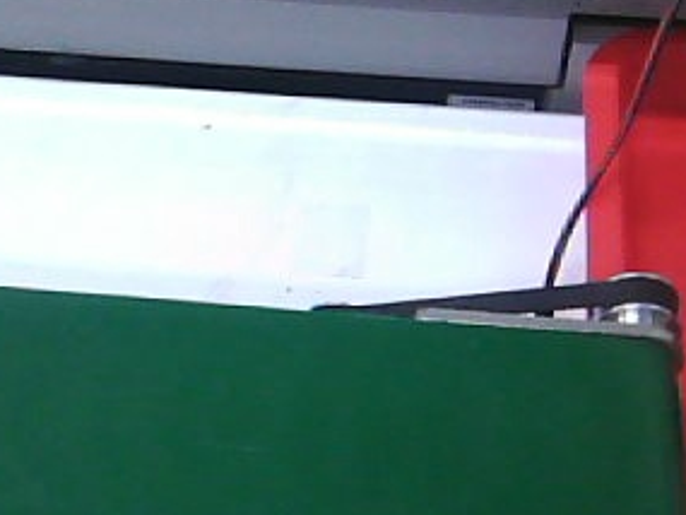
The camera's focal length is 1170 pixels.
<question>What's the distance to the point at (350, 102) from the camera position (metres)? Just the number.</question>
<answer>0.541</answer>
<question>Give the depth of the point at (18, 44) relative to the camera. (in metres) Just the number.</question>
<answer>0.553</answer>
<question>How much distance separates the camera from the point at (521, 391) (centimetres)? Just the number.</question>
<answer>34.1</answer>
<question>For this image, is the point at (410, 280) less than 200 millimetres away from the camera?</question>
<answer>No</answer>
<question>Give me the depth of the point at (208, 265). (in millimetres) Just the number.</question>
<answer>472</answer>
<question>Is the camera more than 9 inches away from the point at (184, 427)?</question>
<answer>Yes</answer>
